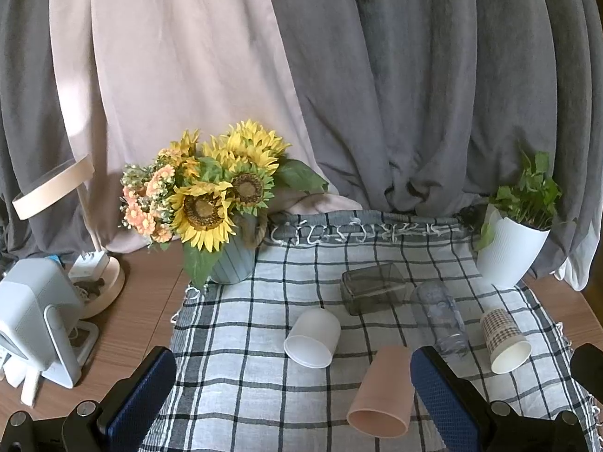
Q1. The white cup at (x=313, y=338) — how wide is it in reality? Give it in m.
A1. 0.062

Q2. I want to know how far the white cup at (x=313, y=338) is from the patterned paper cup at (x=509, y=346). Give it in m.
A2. 0.282

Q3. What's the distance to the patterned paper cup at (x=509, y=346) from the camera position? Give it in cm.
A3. 30.5

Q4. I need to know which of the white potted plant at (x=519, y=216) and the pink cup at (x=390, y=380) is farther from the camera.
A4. white potted plant

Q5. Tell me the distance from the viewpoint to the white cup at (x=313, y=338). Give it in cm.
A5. 35.2

